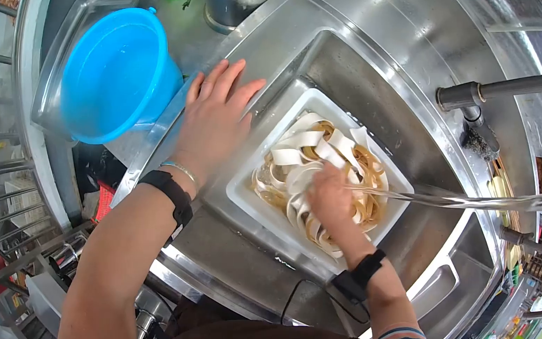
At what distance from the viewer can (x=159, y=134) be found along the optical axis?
0.301m

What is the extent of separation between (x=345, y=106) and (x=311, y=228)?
1.152ft

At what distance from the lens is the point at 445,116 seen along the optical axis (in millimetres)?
302

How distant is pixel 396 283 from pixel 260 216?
0.335m

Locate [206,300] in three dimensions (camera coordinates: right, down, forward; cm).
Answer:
(-11.5, 23.0, 31.7)

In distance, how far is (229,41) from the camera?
0.289 metres

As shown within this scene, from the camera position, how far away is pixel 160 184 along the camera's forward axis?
209 millimetres

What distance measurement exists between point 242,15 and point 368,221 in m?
0.580

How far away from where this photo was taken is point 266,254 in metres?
0.570

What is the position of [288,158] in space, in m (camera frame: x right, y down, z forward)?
(0.041, -0.025, 0.500)

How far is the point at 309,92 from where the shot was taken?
46.5 cm

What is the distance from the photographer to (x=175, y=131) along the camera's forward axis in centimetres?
30.2

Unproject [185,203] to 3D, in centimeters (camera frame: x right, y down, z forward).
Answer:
(-9.8, 3.8, 23.2)

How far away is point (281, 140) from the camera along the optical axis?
535mm

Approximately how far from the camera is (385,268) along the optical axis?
31.7 centimetres
